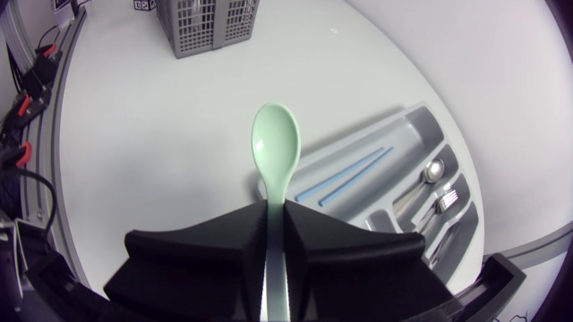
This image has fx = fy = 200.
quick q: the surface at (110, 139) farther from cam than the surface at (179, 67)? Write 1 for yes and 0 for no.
0

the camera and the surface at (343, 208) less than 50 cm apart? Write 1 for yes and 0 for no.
1

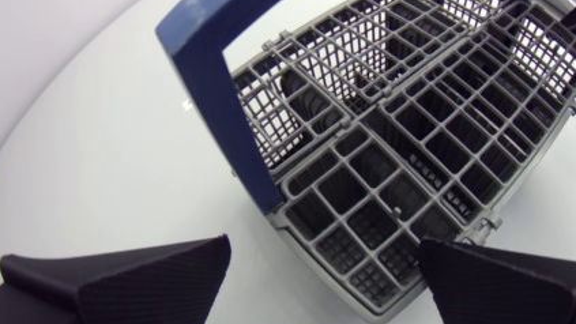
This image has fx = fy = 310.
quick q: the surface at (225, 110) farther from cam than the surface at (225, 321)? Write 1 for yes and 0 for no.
0

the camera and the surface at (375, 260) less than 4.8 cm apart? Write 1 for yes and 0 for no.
0

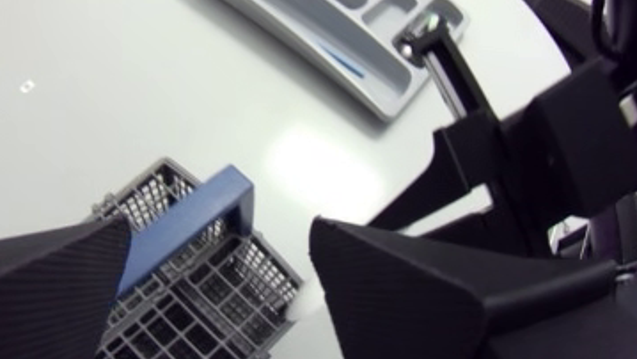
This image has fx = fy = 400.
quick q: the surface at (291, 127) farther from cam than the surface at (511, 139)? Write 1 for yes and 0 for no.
1

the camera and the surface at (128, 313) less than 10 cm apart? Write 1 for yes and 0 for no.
0

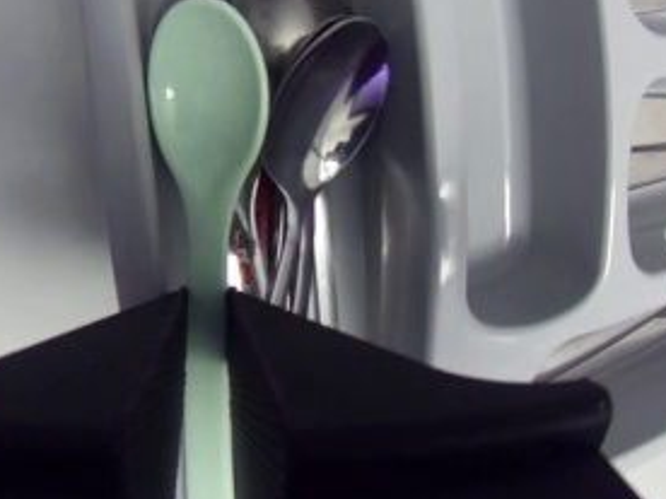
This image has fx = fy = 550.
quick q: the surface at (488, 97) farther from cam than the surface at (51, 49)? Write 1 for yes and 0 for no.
1

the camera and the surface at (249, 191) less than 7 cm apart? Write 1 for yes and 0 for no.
0

